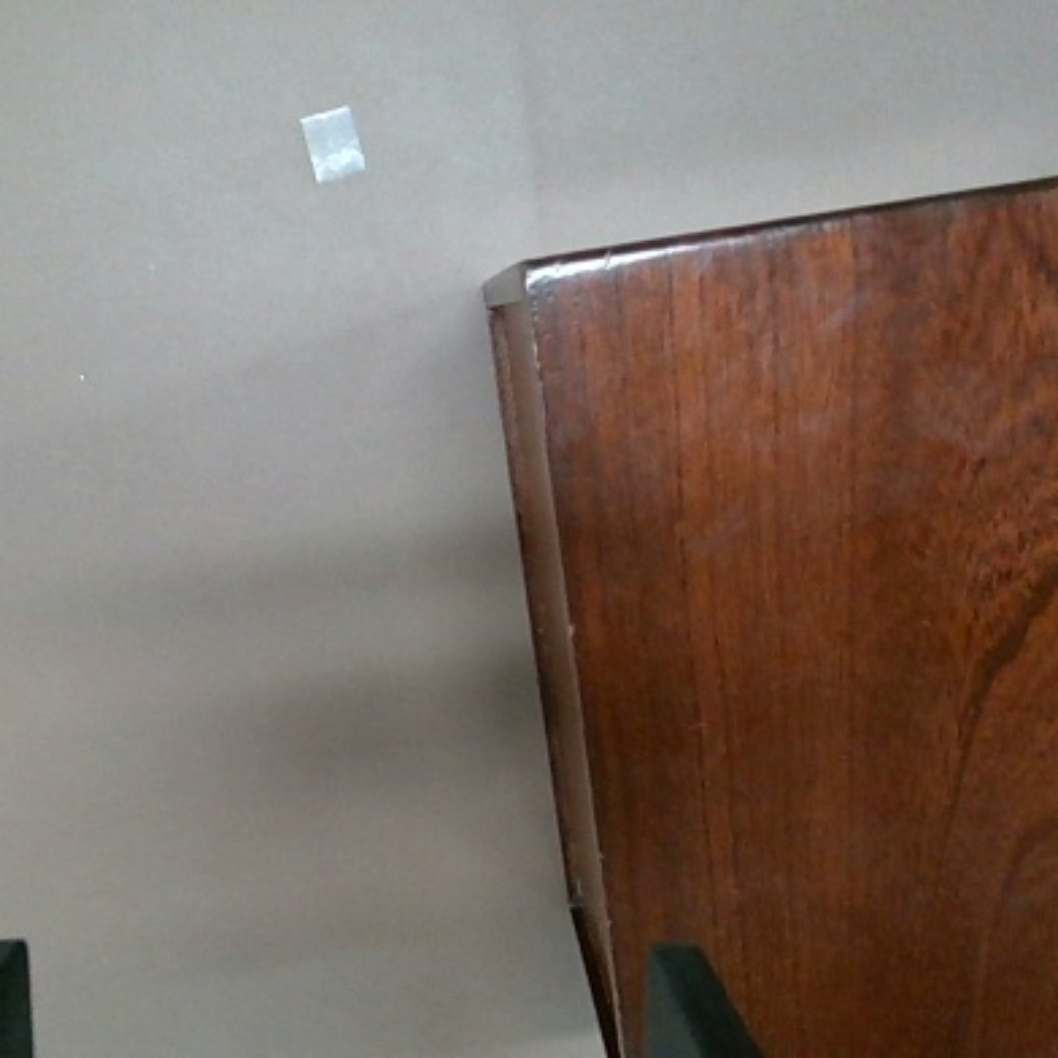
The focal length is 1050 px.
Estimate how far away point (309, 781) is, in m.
0.565
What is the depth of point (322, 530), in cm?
53.4
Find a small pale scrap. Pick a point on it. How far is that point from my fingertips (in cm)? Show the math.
Where the fingertips would meet: pixel (339, 968), depth ≈ 16.4 cm
Small pale scrap: pixel (333, 144), depth ≈ 49.1 cm
Ahead = object depth - fingertip depth = 49.1 - 16.4 = 32.7 cm
Right of the fingertips ≈ -2.3 cm
Down from the fingertips ≈ -26.4 cm
Straight-line distance = √(ahead² + right² + down²) = √(32.7² + (-2.3)² + (-26.4)²) = 42.1 cm
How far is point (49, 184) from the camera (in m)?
0.496
